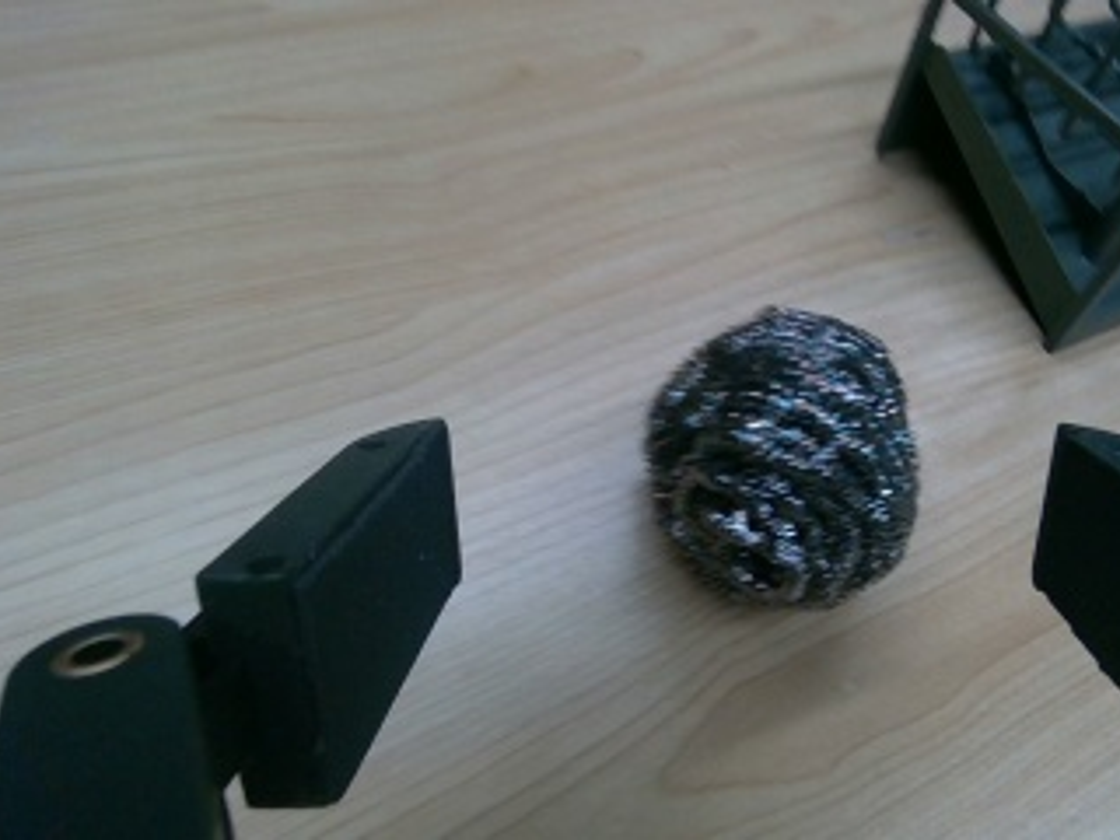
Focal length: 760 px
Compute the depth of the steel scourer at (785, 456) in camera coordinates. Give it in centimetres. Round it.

13 centimetres

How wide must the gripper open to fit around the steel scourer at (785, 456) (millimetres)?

53 millimetres

